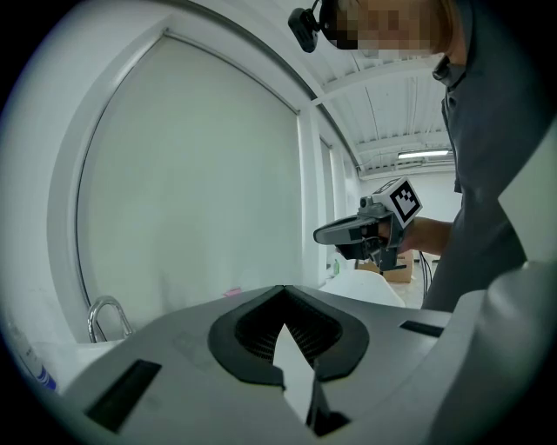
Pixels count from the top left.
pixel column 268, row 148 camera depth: 102 cm
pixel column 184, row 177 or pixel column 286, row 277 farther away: pixel column 286, row 277
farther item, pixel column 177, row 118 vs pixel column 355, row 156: pixel column 355, row 156
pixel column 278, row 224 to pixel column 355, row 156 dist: 277 cm
